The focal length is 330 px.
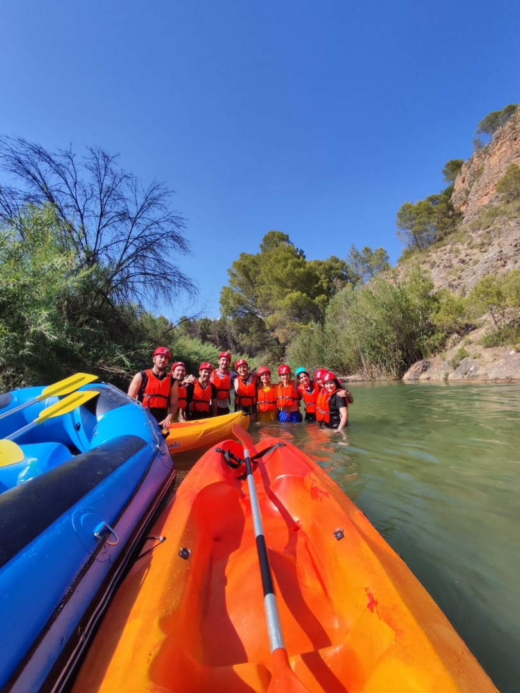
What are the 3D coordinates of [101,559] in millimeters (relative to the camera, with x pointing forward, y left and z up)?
(1366, 665, -894)

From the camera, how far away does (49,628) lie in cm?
100

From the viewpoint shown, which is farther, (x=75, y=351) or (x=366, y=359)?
(x=366, y=359)

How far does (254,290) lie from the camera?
27.1m

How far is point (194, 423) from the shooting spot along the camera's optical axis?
14.6 feet

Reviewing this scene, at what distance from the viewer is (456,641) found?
3.42ft

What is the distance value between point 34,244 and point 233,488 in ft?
25.4

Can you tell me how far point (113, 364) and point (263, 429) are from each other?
4.69 meters

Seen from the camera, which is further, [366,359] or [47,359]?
[366,359]

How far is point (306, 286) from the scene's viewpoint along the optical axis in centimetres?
2530

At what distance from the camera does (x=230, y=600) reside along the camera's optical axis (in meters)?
1.50

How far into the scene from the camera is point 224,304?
90.4 feet

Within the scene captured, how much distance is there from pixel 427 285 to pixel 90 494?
15931 millimetres

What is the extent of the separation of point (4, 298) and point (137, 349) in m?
3.91

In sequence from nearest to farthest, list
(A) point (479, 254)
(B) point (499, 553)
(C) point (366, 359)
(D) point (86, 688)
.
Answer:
(D) point (86, 688), (B) point (499, 553), (C) point (366, 359), (A) point (479, 254)

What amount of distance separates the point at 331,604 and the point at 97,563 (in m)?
1.01

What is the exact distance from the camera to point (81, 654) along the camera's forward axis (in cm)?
111

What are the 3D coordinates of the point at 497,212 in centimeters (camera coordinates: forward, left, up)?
(2434, -1776, 1002)

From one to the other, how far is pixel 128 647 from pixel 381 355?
49.6 ft

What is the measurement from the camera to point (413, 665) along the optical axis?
0.91 metres

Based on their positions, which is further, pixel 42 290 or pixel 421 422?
pixel 42 290

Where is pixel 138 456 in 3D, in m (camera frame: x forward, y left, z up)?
(2.18, 0.82, -0.74)

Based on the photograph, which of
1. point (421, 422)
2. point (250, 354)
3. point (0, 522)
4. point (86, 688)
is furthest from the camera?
point (250, 354)
